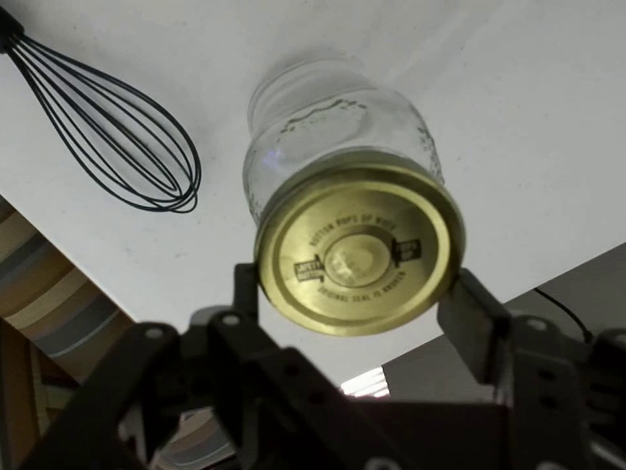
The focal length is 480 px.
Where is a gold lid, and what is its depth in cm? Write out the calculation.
Pixel: (361, 235)
Edge pixels: (259, 272), (459, 214)
Span in the image = √((459 − 259)² + (272 − 214)²) = 208 px
Actual span ≈ 6.4 cm
Depth = focal length × actual span / span in the image = 480 × 6.4 / 208 = 14.8 cm
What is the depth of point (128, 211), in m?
0.352
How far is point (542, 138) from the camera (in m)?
0.333
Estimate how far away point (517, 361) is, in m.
0.099
